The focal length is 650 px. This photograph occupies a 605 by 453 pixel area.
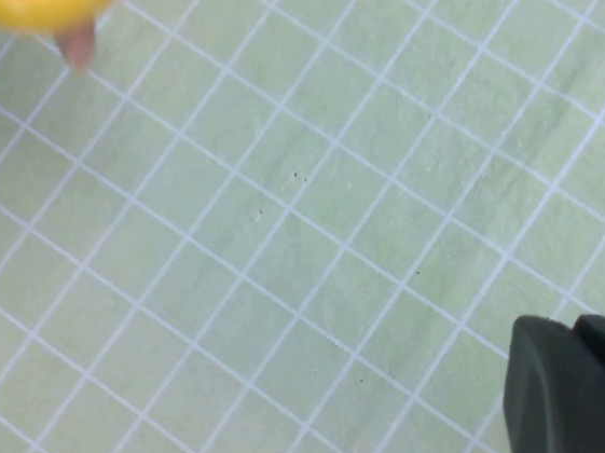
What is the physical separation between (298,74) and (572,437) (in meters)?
0.355

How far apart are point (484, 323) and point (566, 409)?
30.7 centimetres

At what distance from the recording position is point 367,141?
0.395 metres

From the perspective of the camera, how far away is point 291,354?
0.380 m

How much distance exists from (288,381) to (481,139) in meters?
0.183

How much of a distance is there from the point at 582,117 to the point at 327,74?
0.504 ft

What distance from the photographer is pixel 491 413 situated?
1.203ft

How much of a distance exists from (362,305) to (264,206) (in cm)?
8.3

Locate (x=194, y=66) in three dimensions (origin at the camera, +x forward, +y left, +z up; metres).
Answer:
(0.411, 0.067, 0.099)

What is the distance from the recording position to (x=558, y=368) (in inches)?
3.55

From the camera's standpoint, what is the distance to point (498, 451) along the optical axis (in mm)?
363

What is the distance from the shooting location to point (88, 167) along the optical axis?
15.99 inches

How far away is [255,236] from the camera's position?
392mm

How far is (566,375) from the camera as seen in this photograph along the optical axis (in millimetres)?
88

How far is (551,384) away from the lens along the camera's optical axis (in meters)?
0.086

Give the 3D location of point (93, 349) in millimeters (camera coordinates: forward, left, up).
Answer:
(389, 123, -73)

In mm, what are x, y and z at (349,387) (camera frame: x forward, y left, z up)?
(374, -27, -93)

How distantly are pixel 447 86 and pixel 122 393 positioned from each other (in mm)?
265
